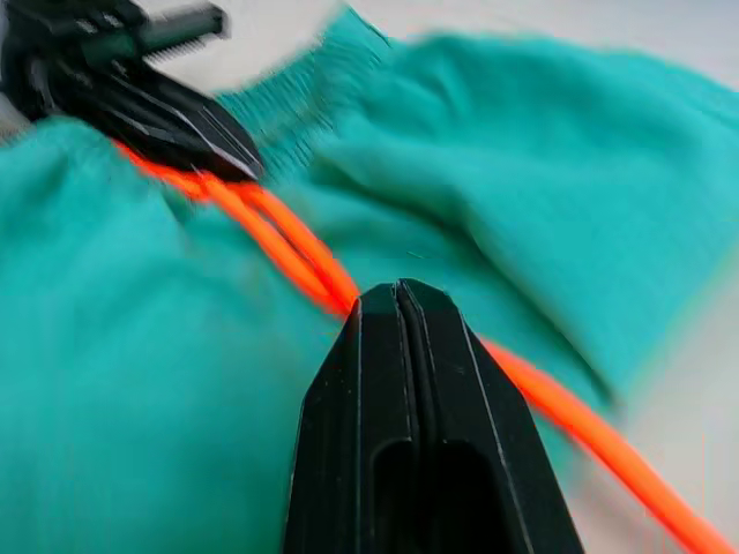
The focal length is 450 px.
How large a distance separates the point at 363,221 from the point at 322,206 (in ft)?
0.050

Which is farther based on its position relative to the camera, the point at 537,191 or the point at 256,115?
the point at 256,115

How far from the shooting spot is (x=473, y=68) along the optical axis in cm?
14.2

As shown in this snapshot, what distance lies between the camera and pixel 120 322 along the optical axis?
4.16 inches

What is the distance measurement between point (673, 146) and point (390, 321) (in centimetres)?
9.3

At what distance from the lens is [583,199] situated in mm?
105

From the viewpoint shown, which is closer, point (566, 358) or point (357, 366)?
point (357, 366)

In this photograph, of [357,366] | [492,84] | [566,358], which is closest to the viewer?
[357,366]

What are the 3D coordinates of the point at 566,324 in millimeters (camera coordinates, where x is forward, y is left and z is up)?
(92, -40, -11)

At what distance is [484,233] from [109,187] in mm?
115

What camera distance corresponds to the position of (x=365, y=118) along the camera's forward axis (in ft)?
0.495

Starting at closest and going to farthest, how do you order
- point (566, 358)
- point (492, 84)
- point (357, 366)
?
point (357, 366) < point (566, 358) < point (492, 84)

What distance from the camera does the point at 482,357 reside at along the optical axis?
6.9cm

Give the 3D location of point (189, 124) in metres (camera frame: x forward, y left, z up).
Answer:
(0.153, 0.061, 0.051)

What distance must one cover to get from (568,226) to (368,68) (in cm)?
9.7

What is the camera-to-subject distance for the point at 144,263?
0.118m

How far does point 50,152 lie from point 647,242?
16.5 cm

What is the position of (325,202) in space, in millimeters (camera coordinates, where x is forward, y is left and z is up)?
(133, 13, 21)

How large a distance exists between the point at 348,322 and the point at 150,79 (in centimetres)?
14.0

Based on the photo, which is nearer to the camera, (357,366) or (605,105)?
(357,366)

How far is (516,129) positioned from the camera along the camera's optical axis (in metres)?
0.129

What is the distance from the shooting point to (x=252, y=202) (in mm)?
142

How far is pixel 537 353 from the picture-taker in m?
0.095
